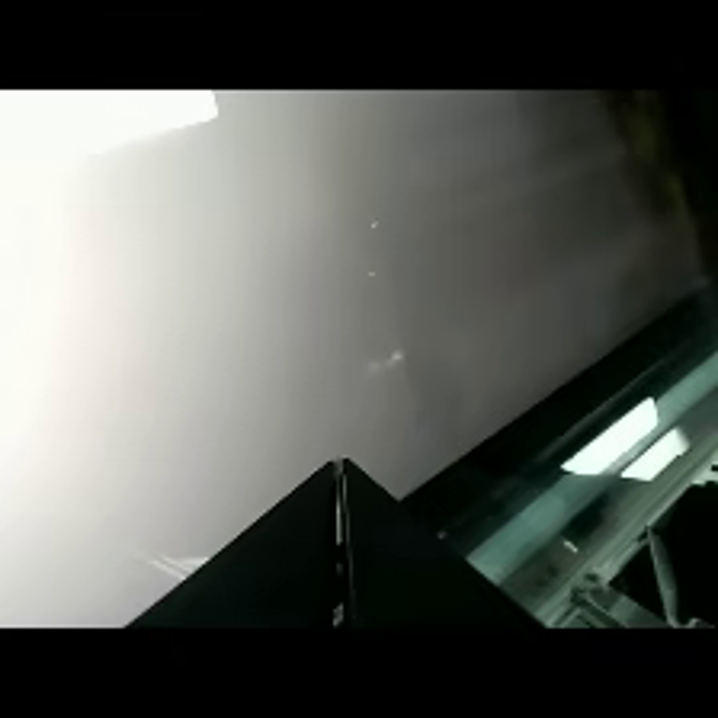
Seen from the camera, pixel <302, 453> lies at a depth of 51 cm.
From the viewpoint of this photo, pixel <158, 363> is 44 cm away.
In this image, the depth of pixel <475, 383> is roughly 61 cm.
Pixel <517, 466> sits 66 cm from the camera.
The distance from the camera to pixel <40, 206> is 39 cm.
The range from the camera to pixel <424, 267> is 57 cm.
Going straight from pixel <158, 363> to pixel <475, 383> covers 27 cm.
